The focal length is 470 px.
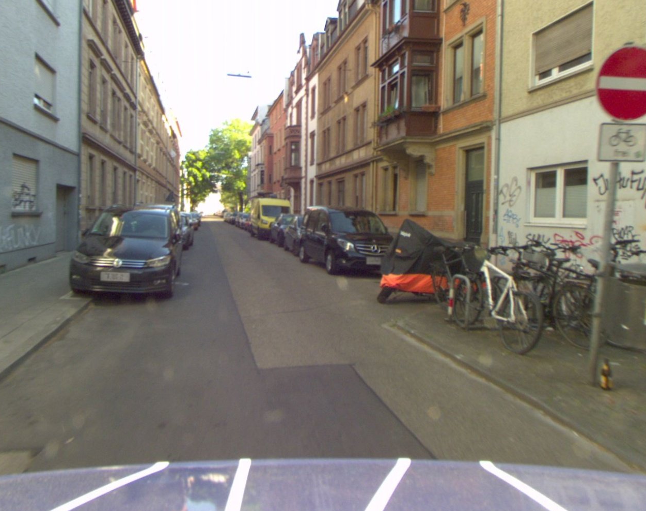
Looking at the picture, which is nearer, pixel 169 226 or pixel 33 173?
pixel 169 226

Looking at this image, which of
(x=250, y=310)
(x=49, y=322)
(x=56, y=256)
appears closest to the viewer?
(x=49, y=322)

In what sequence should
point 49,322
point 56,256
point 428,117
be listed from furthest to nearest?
1. point 428,117
2. point 56,256
3. point 49,322

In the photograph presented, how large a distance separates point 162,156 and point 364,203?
2734 cm

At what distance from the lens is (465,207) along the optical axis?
15.0m

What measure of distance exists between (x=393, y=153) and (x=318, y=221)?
244 inches

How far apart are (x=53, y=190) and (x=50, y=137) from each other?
150 centimetres

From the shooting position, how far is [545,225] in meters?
11.8

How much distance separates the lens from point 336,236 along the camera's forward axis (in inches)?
490

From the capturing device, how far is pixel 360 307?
873cm

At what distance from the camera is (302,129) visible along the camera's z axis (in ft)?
121

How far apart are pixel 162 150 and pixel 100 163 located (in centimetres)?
2647

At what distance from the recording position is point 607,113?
13.1 feet

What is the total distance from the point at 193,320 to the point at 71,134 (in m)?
10.3

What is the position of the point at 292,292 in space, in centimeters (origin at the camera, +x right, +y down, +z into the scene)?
(-72, 75, 990)

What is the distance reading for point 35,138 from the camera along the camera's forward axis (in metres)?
10.9

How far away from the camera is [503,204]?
1301cm

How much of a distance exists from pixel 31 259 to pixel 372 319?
871 cm

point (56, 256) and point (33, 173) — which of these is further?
point (56, 256)

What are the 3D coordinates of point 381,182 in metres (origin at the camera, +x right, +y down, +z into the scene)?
(2.38, -3.24, 21.24)

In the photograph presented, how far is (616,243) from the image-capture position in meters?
9.74

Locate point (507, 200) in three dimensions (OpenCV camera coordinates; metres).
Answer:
(4.53, -1.43, 12.86)

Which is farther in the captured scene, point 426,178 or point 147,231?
point 426,178
